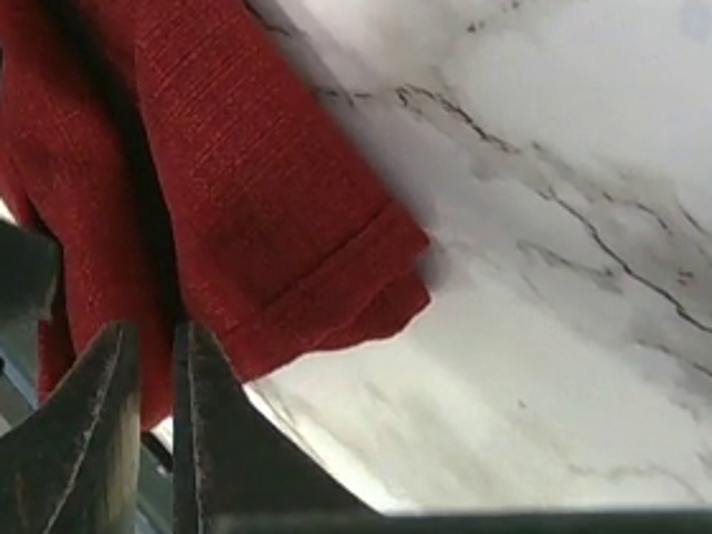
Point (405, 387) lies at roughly 0.190 meters from the camera.
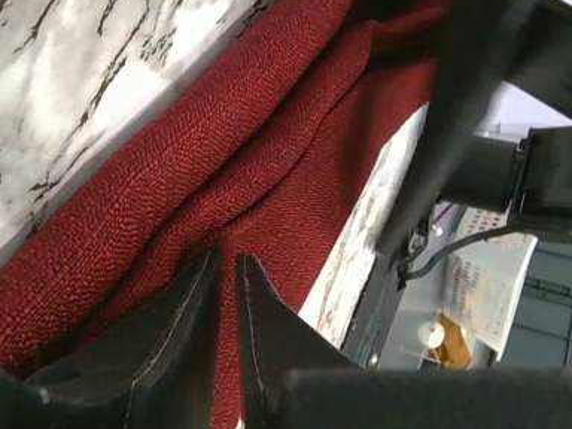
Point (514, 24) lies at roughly 0.149 meters from the camera.
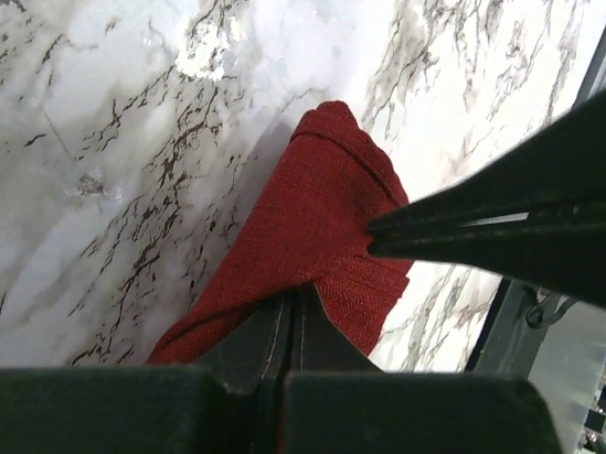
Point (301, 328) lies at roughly 0.101 meters from the camera.
